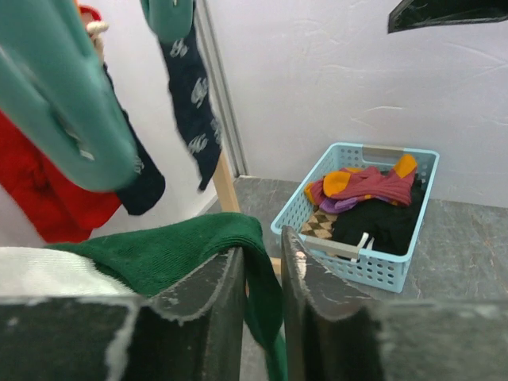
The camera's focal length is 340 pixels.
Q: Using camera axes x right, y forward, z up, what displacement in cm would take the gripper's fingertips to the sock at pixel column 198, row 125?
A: (-6.8, 19.6, 8.6)
